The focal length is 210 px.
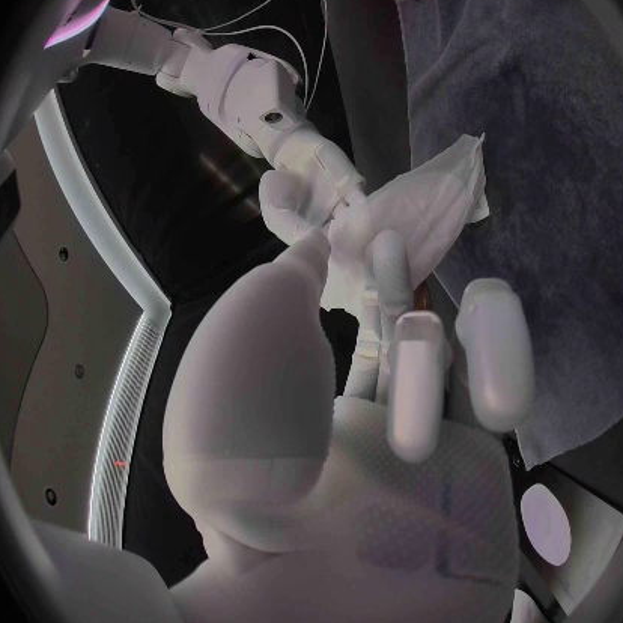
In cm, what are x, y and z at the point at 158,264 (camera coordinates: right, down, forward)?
(-111.6, -26.3, 124.8)

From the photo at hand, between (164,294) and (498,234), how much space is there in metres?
1.822

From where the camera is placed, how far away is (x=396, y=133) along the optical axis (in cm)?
24.8

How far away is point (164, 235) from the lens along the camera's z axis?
111.5cm

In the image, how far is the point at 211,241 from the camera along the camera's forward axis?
46.38 inches

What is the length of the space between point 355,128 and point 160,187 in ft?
3.616

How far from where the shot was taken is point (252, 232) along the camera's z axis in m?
1.170

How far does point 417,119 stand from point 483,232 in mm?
136

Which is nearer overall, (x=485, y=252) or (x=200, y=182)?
(x=485, y=252)

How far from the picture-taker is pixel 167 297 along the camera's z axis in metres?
1.402

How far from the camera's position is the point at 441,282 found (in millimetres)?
246

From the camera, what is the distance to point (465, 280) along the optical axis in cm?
18.8

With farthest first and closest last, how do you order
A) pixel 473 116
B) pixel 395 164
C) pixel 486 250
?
pixel 395 164 > pixel 486 250 > pixel 473 116

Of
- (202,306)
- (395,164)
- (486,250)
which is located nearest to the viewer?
(486,250)

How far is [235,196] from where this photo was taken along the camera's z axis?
1.018m

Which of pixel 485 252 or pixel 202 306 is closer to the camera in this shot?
pixel 485 252

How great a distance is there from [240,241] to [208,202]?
0.892ft

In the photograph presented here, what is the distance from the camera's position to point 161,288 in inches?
53.70

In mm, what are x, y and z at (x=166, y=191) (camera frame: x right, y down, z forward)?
(-845, -532, 935)

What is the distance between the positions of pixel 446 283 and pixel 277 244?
41.59 inches

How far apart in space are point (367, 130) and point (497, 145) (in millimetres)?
346

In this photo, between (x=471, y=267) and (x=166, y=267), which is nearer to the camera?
(x=471, y=267)

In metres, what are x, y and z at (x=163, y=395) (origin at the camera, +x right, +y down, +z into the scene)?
(-0.852, 0.381, 0.970)
